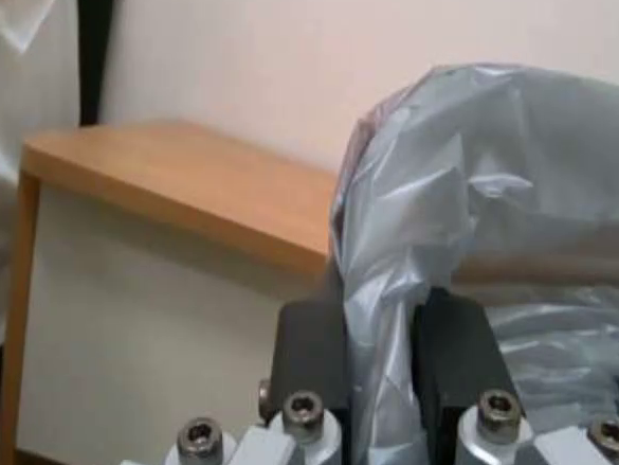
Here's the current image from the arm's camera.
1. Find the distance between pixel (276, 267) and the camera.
316 mm
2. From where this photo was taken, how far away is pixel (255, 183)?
426 mm
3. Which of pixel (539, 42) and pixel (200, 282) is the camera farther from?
Pixel (539, 42)
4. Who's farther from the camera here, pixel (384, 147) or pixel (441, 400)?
Pixel (384, 147)
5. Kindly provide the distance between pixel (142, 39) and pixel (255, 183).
296 mm
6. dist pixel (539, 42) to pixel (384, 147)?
561 mm
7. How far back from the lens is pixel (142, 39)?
636 mm
